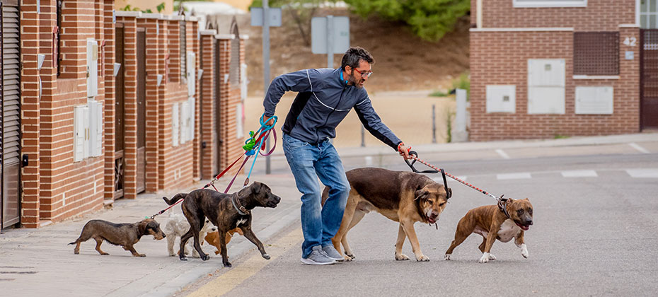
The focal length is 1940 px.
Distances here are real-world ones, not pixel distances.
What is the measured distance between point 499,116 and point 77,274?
1537 inches

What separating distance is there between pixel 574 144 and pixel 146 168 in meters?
22.9

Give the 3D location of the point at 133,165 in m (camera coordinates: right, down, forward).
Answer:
(-2.72, 0.24, 26.98)

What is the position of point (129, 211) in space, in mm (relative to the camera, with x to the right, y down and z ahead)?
(-2476, 787, 24100)

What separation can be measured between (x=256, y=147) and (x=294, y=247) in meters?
2.13

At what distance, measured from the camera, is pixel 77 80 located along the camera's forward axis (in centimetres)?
2254

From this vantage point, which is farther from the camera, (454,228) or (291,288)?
(454,228)

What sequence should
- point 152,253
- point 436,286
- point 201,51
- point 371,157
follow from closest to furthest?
1. point 436,286
2. point 152,253
3. point 201,51
4. point 371,157

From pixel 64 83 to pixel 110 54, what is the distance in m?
3.43

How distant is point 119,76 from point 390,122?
4519 cm

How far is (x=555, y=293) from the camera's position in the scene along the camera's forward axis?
46.3ft

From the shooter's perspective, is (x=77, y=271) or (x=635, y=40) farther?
(x=635, y=40)

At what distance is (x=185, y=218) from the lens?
683 inches

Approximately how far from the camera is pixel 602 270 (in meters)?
16.0

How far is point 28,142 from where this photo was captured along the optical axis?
67.6 ft

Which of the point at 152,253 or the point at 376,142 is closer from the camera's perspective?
the point at 152,253

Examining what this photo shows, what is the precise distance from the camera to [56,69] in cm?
2136

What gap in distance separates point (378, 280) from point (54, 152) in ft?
22.5

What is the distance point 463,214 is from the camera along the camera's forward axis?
25.2 m

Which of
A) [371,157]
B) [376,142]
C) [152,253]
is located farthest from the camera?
[376,142]

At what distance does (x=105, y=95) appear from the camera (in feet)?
83.4

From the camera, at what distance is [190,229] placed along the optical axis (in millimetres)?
17077

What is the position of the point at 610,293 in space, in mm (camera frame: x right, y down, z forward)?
(2042, 1053, 14040)
